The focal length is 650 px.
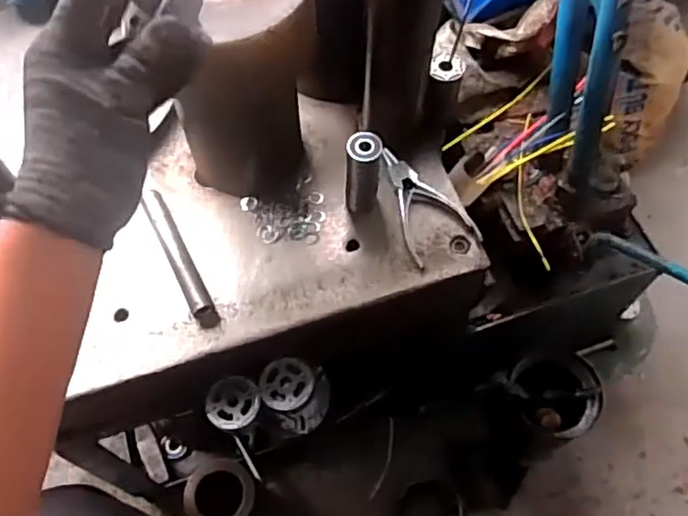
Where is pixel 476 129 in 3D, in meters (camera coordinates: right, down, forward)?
(0.167, -0.163, 0.825)

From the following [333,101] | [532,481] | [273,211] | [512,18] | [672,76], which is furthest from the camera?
[672,76]

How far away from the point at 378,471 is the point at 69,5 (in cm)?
76.8

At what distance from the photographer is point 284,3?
47.5 centimetres

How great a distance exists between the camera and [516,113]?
820 millimetres

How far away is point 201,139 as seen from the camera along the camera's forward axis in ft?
1.995

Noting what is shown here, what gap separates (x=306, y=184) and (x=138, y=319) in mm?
210

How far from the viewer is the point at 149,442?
939 mm

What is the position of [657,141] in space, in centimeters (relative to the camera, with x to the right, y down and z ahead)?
(57.6, -21.3, 119.6)

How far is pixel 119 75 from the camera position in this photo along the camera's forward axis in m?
0.357

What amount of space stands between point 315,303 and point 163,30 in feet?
0.978

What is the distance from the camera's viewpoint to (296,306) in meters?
0.595

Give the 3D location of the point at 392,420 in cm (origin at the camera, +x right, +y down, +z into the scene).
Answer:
(7.3, 24.4, 97.6)

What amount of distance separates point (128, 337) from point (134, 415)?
13.8 cm

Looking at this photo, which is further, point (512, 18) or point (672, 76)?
point (672, 76)

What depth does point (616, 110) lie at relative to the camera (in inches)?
42.92

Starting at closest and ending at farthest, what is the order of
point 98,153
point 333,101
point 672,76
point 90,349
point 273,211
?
point 98,153 → point 90,349 → point 273,211 → point 333,101 → point 672,76

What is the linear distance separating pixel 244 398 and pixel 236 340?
7.1 centimetres

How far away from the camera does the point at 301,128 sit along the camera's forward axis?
0.690 meters

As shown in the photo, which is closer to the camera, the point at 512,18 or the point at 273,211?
the point at 273,211

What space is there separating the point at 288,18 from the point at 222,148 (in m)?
0.167

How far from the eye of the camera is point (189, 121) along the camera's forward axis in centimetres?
59.5
